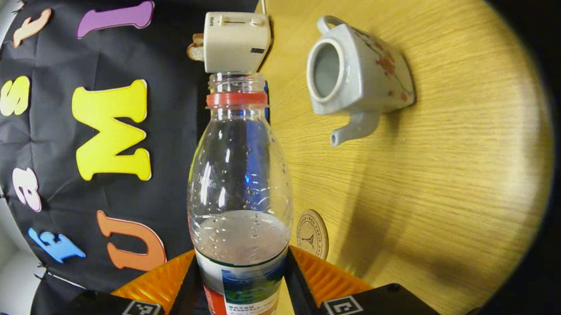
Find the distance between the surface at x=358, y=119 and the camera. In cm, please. The surface at x=358, y=119 sits about 13.2 cm away.
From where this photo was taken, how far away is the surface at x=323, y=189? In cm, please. Depth: 25.9 cm.
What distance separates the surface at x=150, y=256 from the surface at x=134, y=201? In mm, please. Roughly 248 mm.
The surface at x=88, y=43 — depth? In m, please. 0.373 m.
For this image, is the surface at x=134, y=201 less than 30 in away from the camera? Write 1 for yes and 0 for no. 1
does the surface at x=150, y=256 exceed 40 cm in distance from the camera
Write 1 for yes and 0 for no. 1
